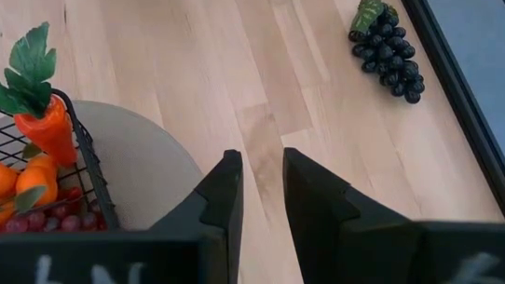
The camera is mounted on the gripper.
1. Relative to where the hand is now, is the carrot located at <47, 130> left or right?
My answer: left.
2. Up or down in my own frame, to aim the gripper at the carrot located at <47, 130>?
It's down in the gripper's frame.
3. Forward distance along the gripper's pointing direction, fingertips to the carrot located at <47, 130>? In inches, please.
About 5.5 inches, forward only.
